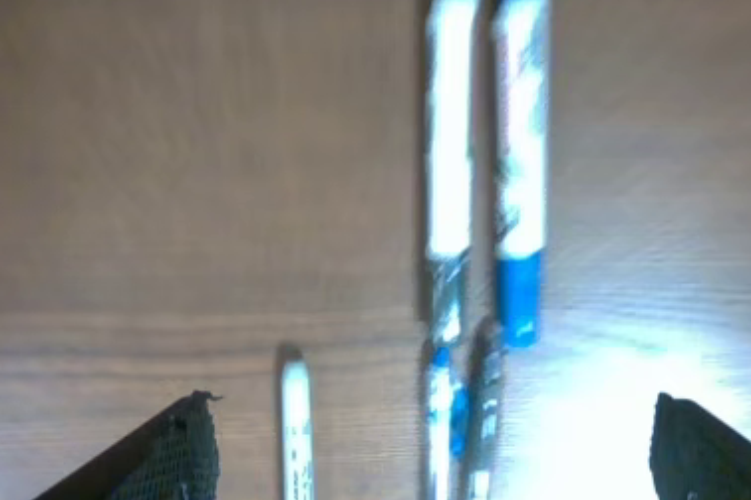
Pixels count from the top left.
- Could you estimate how far the blue-capped whiteboard marker at 521,20 is from the fingertips of the gripper? (Unit: inches) Use a full sentence.
- The straight-line distance between the gripper tips and the blue-capped whiteboard marker at 521,20 is 6.6 inches.
